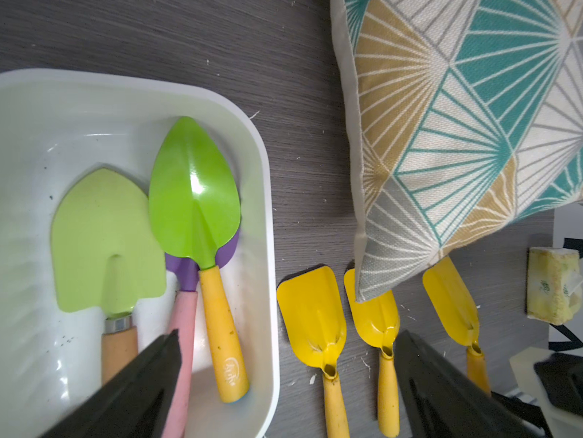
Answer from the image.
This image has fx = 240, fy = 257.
**Question:** How much distance separates the camera from the surface at (166,341)?
A. 0.088 metres
B. 0.058 metres
**Answer:** A.

**Question:** How far away from the viewer does the surface at (398,208) sit?
A. 0.185 metres
B. 0.051 metres
C. 0.098 metres
**Answer:** A.

**Question:** What's the z-distance of the surface at (46,376) from the camera?
A. 0.118 metres
B. 0.166 metres
**Answer:** B.

**Question:** Tell which is farther away: the surface at (370,378) or the surface at (94,66).
A. the surface at (94,66)
B. the surface at (370,378)
**Answer:** B.

